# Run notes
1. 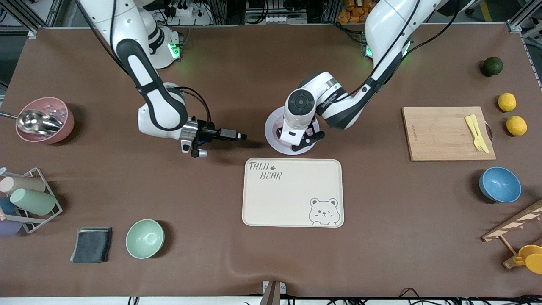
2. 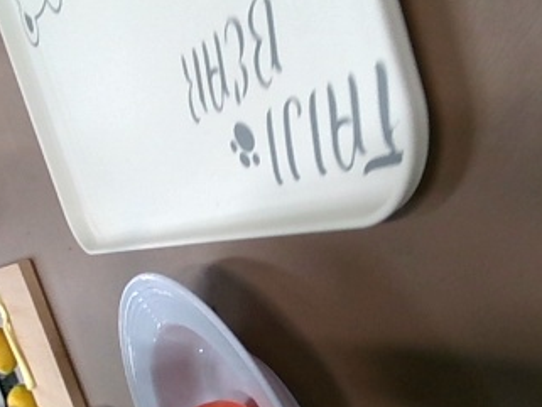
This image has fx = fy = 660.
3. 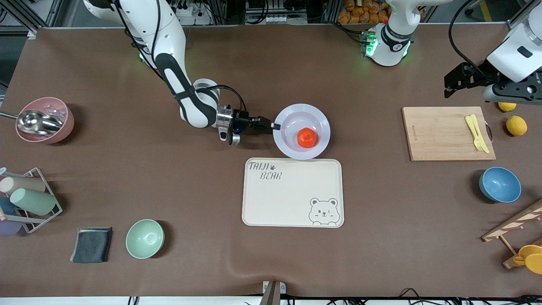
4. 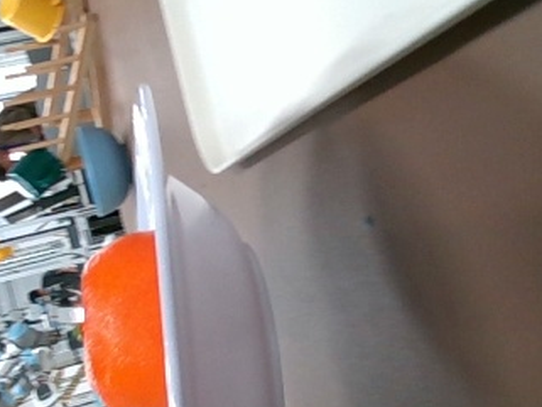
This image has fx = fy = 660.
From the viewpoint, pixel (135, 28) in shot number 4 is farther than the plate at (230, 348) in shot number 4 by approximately 45.1 centimetres.
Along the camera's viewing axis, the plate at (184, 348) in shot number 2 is 36.1 centimetres out.
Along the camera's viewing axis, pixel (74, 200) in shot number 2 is 49.1 centimetres out.
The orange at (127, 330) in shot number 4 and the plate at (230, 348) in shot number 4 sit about 3.8 centimetres from each other.
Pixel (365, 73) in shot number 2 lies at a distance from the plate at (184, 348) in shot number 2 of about 21.2 centimetres.
